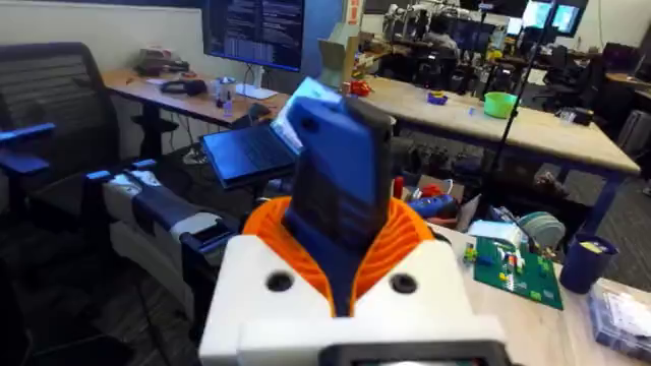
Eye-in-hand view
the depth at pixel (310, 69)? 2.56 m
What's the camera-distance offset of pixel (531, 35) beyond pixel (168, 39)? 3.39 m
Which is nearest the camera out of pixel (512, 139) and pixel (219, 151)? Pixel (219, 151)
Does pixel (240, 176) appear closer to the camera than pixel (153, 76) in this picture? Yes
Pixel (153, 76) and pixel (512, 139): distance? 2.02 m
